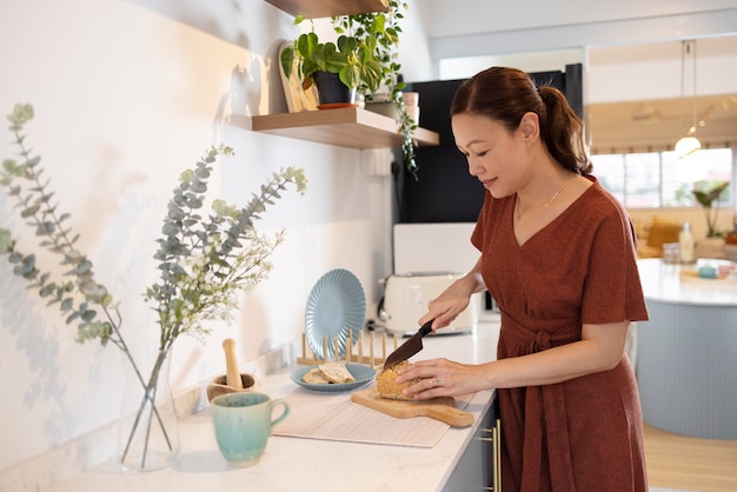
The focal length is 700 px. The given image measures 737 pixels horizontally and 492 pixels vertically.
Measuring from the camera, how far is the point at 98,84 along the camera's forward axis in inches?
46.0

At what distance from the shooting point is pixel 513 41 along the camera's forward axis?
307 centimetres

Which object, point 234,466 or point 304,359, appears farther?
point 304,359

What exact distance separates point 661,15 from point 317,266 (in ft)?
6.26

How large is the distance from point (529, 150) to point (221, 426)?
0.81m

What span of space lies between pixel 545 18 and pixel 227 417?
2.51 m

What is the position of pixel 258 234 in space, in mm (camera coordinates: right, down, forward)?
(-265, -27, 1688)

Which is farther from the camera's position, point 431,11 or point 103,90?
point 431,11

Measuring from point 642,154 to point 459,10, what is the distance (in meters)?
10.0

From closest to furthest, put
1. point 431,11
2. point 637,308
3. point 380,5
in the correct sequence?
1. point 637,308
2. point 380,5
3. point 431,11

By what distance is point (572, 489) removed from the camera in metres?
1.42

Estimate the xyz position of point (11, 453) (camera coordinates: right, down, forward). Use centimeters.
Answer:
(-52, 30, 102)

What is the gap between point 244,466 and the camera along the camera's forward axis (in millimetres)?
1115

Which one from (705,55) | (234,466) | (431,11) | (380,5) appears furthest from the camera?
(705,55)

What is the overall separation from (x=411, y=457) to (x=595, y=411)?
47 cm

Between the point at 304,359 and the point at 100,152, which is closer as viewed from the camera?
the point at 100,152

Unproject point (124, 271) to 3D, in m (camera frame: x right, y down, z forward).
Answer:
(-0.44, 0.05, 1.25)

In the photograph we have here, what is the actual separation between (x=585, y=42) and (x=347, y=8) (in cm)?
159

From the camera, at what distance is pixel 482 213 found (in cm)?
173

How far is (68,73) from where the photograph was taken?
43.6 inches

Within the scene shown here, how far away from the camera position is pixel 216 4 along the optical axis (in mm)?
1523

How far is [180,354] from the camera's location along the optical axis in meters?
1.41

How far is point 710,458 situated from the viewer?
3271 mm
